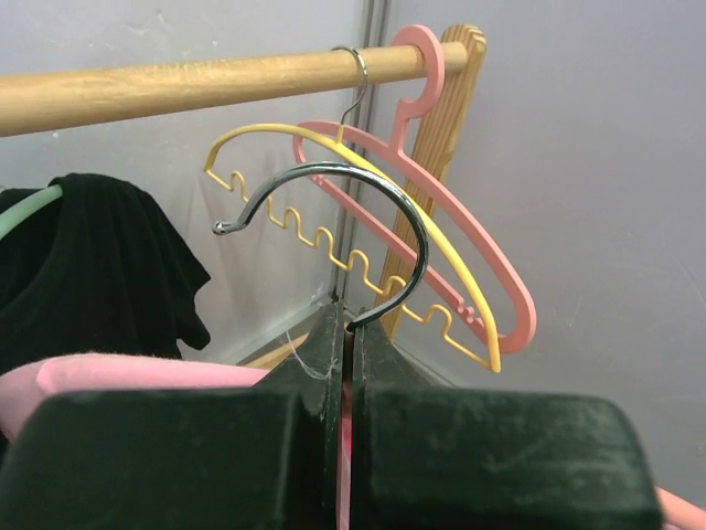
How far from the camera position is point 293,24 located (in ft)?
1.83

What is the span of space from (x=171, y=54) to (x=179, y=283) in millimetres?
247

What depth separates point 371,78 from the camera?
348mm

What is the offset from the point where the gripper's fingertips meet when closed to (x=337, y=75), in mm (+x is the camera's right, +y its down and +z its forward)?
(-10, -161, 176)

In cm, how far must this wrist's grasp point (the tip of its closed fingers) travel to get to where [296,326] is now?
76.4

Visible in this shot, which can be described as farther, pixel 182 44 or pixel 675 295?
pixel 675 295

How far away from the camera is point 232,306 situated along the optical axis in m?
0.75

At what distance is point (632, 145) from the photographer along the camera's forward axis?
0.51m

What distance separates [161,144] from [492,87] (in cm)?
43.9

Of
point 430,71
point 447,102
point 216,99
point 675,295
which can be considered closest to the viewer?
point 216,99

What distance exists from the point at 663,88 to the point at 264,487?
23.65 inches

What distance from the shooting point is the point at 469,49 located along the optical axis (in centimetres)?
40.8

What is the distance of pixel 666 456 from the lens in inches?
25.06

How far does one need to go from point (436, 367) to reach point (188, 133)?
0.63 m

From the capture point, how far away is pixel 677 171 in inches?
19.38

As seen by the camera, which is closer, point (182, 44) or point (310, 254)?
point (182, 44)

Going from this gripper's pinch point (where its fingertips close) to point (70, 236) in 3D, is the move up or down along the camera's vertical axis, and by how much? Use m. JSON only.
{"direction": "up", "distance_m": 0.038}

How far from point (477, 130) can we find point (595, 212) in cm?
19.9

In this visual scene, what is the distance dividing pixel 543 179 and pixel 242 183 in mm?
416

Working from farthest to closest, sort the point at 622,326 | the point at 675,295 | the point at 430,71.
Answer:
the point at 622,326
the point at 675,295
the point at 430,71

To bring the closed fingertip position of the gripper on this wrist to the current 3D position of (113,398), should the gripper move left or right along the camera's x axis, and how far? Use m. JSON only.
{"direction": "left", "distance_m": 0.017}

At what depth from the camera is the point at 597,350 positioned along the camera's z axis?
644mm

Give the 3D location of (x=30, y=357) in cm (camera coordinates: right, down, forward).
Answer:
(-19.2, 5.3, 25.4)

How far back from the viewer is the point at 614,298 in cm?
59.7

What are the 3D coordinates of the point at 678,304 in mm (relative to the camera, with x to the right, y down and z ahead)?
(417, 47, 547)

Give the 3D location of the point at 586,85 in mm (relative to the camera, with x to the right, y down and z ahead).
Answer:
(282, -220, 518)

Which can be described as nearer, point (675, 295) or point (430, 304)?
point (675, 295)
